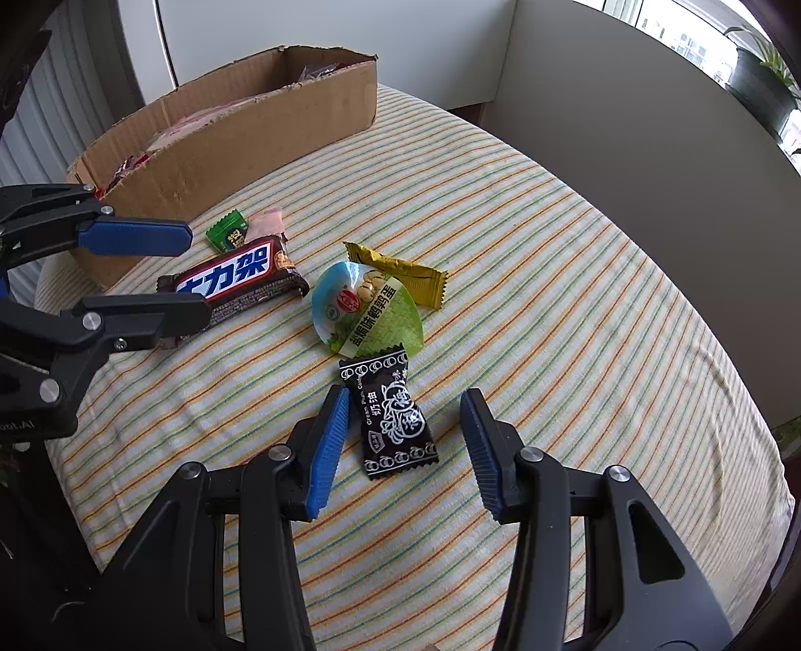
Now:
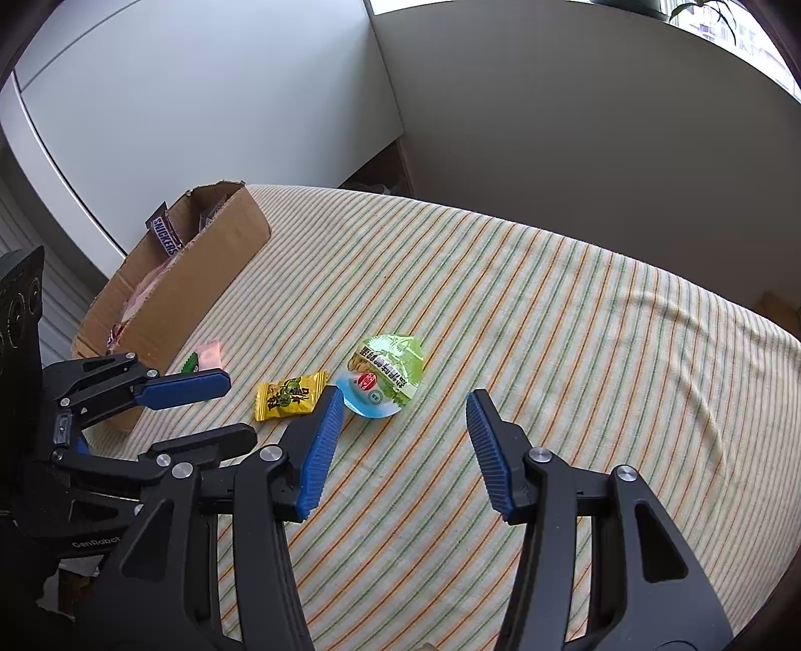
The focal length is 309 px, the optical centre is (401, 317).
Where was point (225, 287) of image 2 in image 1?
[301, 155]
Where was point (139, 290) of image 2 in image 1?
[181, 124]
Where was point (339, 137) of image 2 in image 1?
[440, 74]
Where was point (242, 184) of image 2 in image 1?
[372, 57]
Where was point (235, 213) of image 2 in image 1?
[354, 82]
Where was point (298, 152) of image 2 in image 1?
[399, 67]
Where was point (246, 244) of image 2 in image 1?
[347, 120]
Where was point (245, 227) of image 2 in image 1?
[356, 101]
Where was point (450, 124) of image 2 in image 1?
[545, 115]
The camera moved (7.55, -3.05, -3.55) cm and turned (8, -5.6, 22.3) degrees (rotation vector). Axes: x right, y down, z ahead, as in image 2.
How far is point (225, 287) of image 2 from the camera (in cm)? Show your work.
In image 1: (301, 155)
Lens distortion: too large to triangulate
Depth: about 25.2 cm
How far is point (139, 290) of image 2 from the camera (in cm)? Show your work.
In image 1: (181, 124)
Lens distortion: too large to triangulate
Depth: about 24.3 cm
